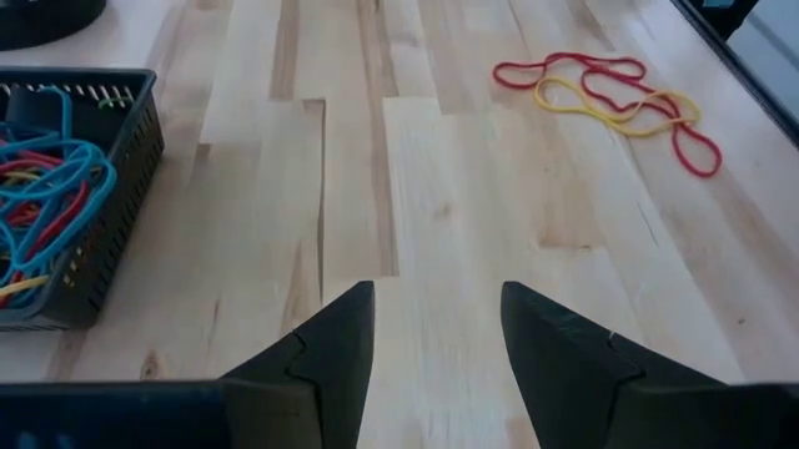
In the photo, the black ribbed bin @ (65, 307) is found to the left of the gripper.
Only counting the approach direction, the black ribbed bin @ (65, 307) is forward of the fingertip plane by 5 cm.
